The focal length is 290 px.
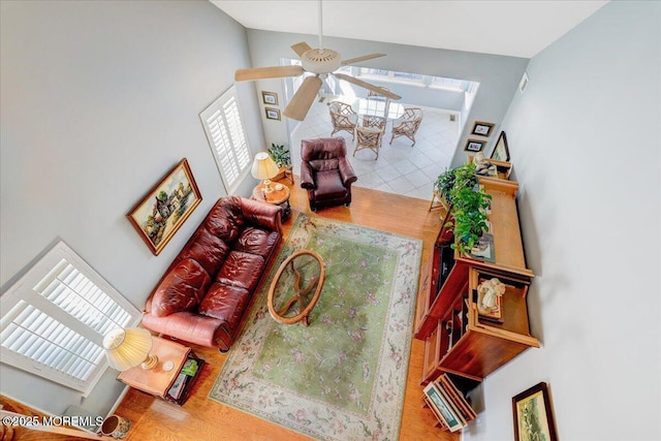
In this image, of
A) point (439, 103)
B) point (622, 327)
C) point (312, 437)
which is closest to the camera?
point (622, 327)

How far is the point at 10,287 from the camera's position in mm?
2072

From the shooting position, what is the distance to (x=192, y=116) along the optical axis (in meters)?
3.71

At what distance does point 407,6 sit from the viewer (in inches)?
125

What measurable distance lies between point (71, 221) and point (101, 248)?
39cm

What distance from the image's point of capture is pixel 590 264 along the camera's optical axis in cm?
178

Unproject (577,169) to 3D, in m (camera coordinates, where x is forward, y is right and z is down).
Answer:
(2.16, 1.82, -0.37)

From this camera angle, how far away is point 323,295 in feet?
13.8

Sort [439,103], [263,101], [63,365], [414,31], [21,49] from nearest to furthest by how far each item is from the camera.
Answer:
[21,49], [63,365], [414,31], [263,101], [439,103]

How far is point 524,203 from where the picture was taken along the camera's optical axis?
9.77 ft

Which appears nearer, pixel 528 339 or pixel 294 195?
pixel 528 339

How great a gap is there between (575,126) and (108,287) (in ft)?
14.4

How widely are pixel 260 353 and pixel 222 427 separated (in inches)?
32.0

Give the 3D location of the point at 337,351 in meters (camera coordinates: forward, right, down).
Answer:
(3.69, 0.08, 1.65)

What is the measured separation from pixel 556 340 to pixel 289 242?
3.70 m

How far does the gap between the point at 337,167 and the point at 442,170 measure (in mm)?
2374

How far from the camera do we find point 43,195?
2225 millimetres

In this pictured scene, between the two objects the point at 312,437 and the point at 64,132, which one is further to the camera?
the point at 312,437

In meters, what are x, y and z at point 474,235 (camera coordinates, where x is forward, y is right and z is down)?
(2.43, 1.19, 0.13)

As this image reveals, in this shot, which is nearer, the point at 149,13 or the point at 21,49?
the point at 21,49

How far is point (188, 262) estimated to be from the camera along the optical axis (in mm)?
3645

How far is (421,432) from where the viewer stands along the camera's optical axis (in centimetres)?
312

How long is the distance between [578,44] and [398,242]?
3.18 metres
